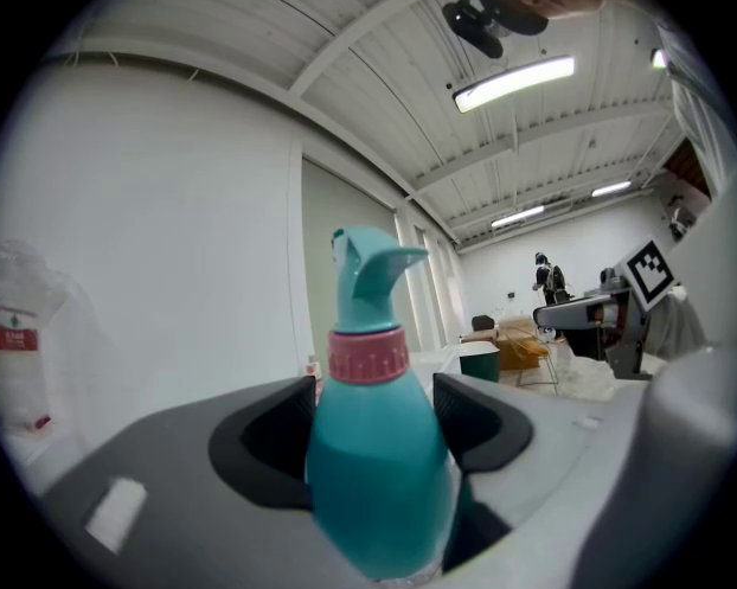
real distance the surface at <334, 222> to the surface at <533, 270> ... 4.64 meters
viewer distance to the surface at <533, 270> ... 3.34 meters
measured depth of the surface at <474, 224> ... 3.60 meters
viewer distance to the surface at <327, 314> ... 1.14 meters
